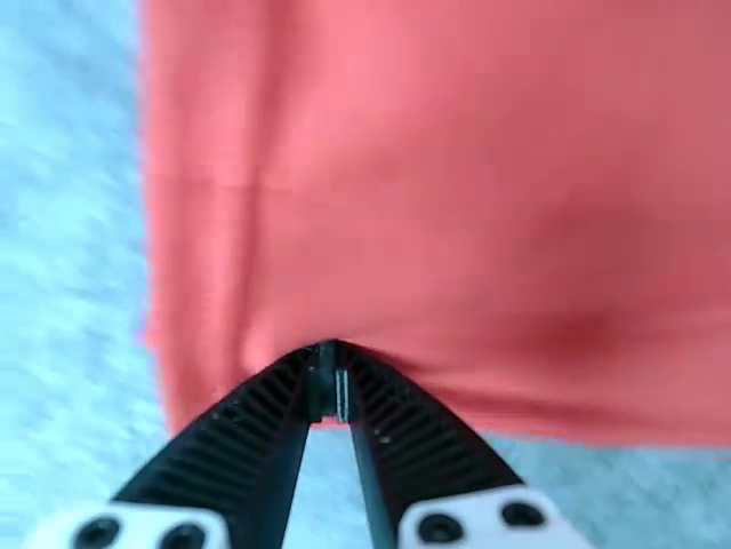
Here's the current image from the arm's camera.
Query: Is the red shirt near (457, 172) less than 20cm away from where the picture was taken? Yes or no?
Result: Yes
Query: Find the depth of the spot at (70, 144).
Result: 10.2cm
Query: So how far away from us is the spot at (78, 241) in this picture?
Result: 11.0cm
